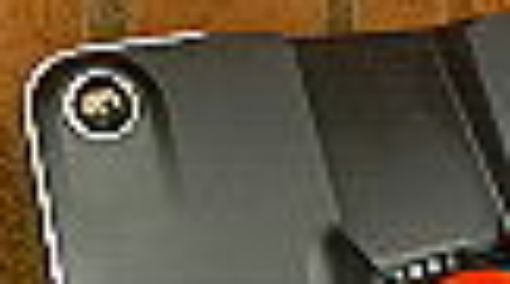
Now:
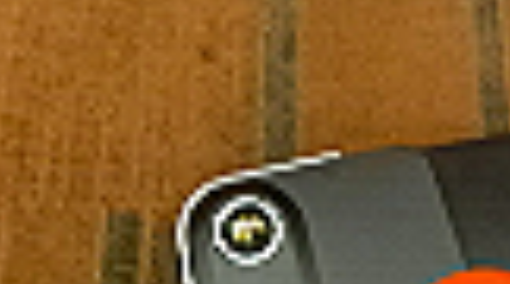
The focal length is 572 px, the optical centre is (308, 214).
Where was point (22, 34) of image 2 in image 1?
out of view
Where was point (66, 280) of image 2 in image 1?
out of view
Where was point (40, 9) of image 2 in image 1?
out of view
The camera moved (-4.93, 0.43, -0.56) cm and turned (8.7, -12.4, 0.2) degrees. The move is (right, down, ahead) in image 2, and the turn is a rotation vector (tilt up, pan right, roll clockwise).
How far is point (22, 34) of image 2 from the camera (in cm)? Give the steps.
Match in image 1: out of view, so can't triangulate
Depth ≈ 77.1 cm
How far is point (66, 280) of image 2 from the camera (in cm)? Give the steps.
Match in image 1: out of view, so can't triangulate
Depth ≈ 70.1 cm
